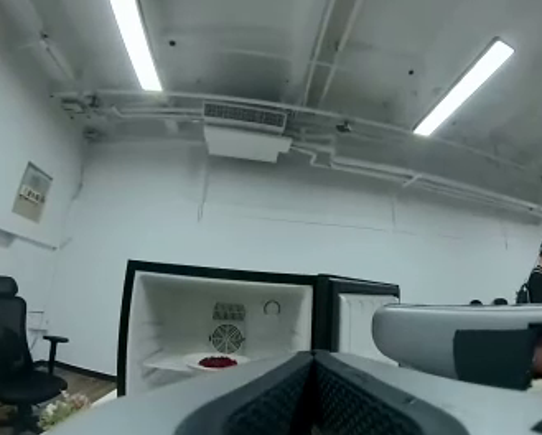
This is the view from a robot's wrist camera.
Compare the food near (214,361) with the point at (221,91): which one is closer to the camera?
food near (214,361)
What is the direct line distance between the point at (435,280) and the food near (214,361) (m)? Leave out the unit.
3.51
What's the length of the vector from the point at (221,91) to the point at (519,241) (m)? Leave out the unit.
5.48
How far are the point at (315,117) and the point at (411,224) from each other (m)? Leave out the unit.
1.98
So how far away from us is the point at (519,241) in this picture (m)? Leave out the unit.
3.22
